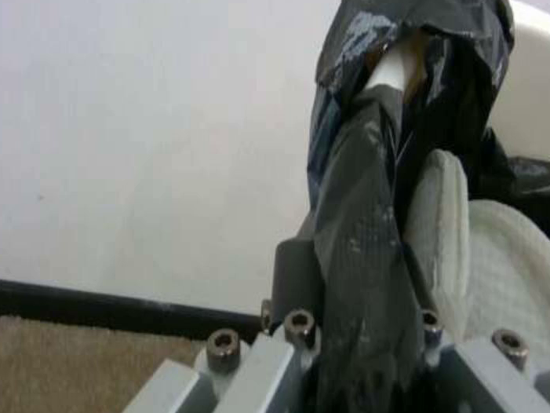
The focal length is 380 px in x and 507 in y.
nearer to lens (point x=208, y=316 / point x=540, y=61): point x=540, y=61
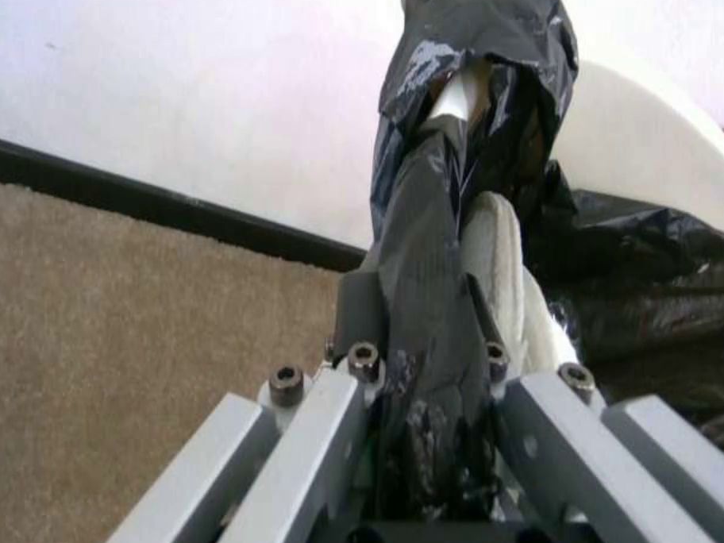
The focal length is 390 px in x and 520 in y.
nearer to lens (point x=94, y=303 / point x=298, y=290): point x=94, y=303
